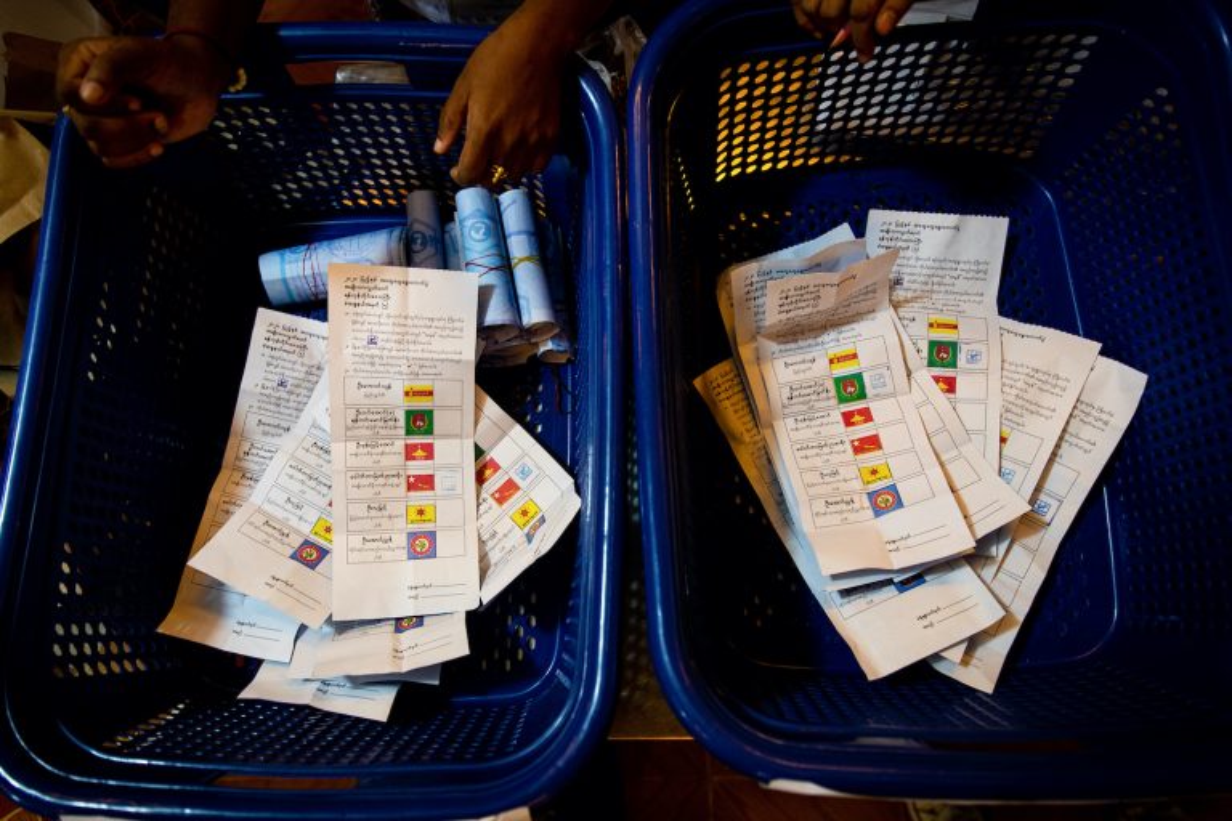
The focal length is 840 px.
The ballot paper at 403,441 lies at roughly 54.8 cm from the camera.
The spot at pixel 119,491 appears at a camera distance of 52.8 cm.
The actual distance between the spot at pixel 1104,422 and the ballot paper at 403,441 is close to 47.4 cm.
